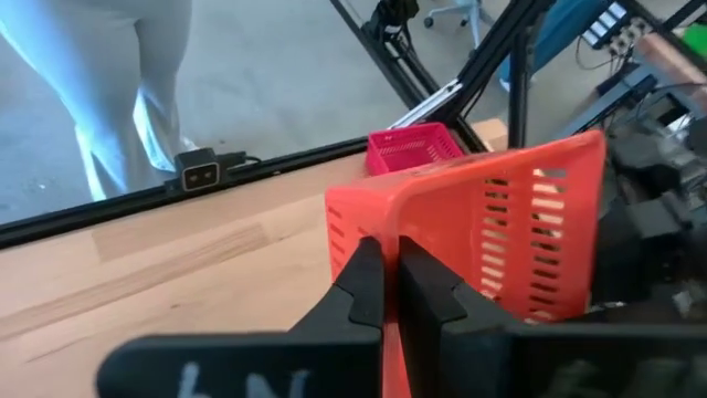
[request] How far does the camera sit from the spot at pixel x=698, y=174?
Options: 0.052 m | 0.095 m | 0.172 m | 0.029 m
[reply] 0.172 m
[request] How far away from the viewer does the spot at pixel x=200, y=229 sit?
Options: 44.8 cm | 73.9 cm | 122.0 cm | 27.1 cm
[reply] 44.8 cm
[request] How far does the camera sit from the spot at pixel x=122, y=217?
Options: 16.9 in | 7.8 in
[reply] 16.9 in
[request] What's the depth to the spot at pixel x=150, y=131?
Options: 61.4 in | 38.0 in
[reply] 38.0 in
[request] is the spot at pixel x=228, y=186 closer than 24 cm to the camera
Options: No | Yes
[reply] No
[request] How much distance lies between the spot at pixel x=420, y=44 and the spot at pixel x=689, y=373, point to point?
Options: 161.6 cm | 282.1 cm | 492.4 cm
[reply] 282.1 cm
